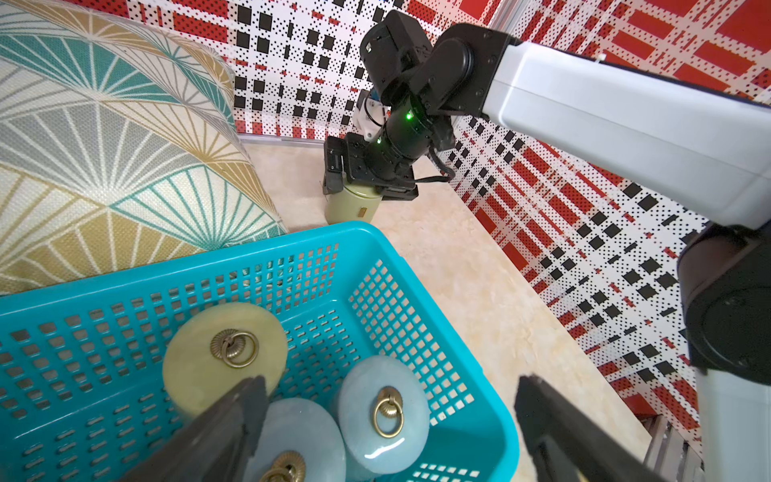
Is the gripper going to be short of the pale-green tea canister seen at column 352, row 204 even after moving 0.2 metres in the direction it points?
Yes.
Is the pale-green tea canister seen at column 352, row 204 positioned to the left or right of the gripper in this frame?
left
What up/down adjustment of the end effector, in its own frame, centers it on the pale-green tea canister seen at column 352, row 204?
Down 0.052 metres.
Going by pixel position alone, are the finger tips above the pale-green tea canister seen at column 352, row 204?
No.
